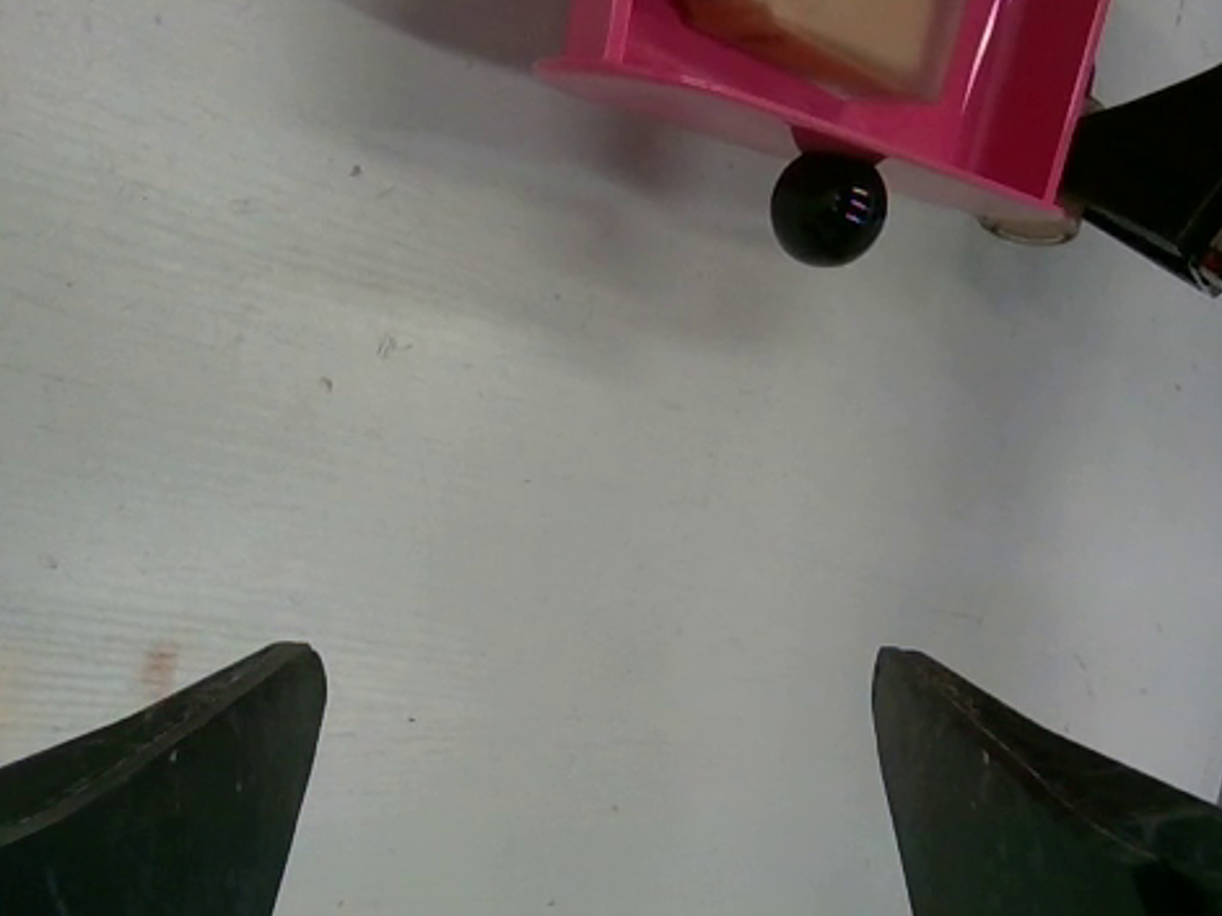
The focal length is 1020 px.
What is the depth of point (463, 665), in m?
0.308
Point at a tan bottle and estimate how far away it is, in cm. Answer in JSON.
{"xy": [847, 3], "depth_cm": 23.5}
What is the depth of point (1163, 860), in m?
0.072
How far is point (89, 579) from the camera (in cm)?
24.1
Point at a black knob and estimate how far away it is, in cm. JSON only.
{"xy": [831, 203], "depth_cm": 25.8}
